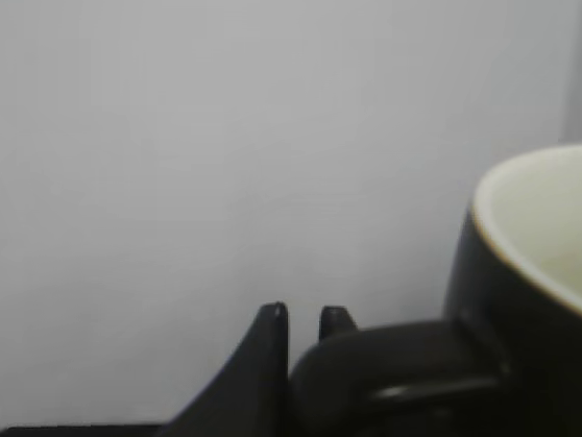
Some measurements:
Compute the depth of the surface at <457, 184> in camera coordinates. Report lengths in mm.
387 mm

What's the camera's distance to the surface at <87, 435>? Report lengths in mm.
420 mm

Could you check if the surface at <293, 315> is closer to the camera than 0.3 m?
no

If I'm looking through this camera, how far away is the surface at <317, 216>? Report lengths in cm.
39 cm

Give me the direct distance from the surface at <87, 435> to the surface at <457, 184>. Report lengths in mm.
352 mm

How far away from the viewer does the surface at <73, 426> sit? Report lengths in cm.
44 cm

